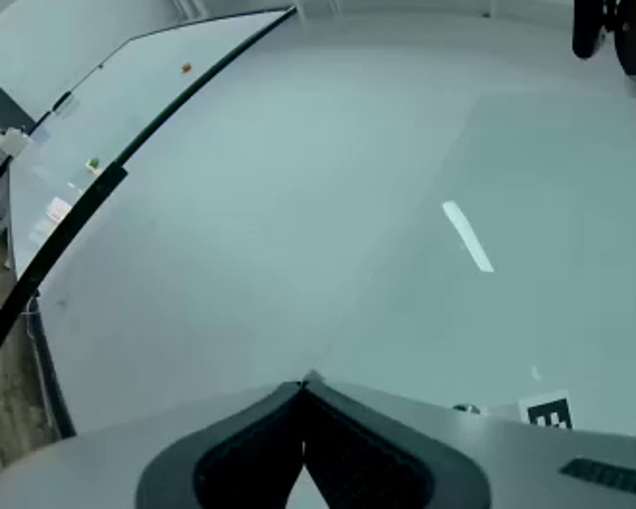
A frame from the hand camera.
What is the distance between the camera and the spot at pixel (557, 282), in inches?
27.9 in
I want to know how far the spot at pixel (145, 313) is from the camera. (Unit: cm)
111.4 cm
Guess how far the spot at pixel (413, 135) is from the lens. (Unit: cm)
114.2 cm
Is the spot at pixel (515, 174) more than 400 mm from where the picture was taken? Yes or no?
yes
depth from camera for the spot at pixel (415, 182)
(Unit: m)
1.027 m
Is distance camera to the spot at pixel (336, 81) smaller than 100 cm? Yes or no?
no
